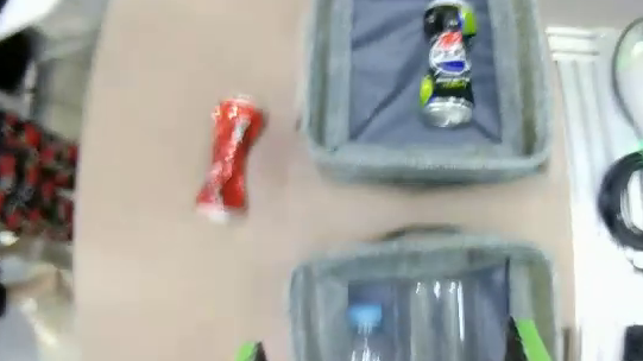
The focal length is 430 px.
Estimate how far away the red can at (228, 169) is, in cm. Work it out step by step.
Physical size: about 12.8 cm
Edges: (219, 220), (242, 96)
Size in the image = sqrt((242 - 219)^2 + (220 - 96)^2) = 126 px
Depth = focal length * physical size / size in the image = 430 * 12.8 / 126 = 43.7 cm
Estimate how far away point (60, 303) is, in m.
1.26
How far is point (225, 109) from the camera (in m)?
0.41
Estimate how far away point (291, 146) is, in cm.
45.4
